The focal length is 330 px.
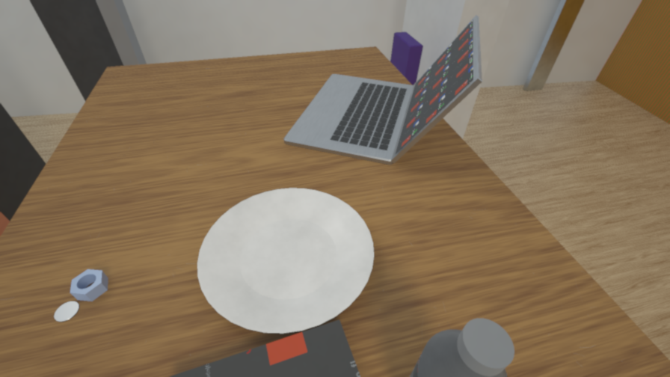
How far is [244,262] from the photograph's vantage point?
43.1cm

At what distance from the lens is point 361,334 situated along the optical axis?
368mm

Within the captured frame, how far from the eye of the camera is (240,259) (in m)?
0.433

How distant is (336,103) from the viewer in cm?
73.1

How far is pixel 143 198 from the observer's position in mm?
520

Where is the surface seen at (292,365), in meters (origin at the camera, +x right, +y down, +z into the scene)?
(-0.041, 0.174, 0.320)

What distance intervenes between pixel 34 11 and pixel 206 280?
2670mm

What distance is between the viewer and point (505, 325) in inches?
14.89

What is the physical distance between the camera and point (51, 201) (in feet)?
1.680

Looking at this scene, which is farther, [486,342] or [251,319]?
[251,319]

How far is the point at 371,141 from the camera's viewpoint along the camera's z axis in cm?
62.4

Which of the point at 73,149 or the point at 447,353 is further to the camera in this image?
the point at 73,149

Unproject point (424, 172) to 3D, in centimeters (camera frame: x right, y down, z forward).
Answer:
(15.9, -2.9, 57.8)

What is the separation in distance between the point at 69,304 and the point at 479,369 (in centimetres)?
44.6

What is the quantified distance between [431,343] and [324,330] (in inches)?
5.37

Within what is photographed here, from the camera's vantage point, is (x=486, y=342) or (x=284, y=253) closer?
(x=486, y=342)

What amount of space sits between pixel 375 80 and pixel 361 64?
0.130 metres
